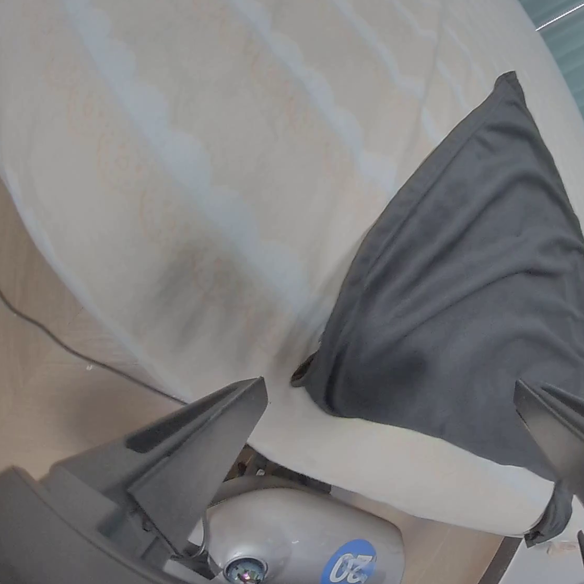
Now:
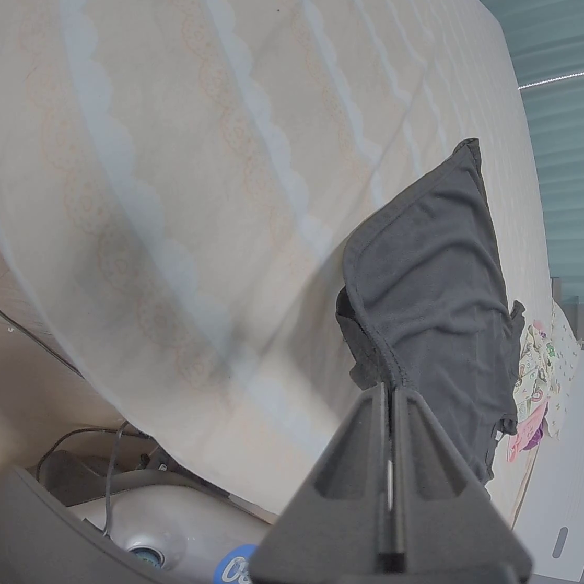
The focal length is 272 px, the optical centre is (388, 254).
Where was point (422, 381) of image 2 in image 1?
[521, 332]
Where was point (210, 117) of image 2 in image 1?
[241, 65]
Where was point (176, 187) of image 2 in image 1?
[219, 132]
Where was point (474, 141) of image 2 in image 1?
[512, 75]
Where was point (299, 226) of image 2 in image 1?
[358, 162]
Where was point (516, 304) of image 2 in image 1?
out of view
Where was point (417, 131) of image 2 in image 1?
[452, 68]
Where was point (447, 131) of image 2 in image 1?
[481, 67]
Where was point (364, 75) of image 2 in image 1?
[383, 19]
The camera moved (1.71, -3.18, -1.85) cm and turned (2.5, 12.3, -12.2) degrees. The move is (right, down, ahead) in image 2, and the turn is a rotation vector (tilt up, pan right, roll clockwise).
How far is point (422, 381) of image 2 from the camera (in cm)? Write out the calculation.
Same point in image 1: (521, 332)
Lens distortion: too large to triangulate
Depth by eye ≈ 25.1 cm
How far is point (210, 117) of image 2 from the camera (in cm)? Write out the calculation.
Same point in image 1: (241, 65)
Lens distortion: too large to triangulate
Depth by eye ≈ 10.9 cm
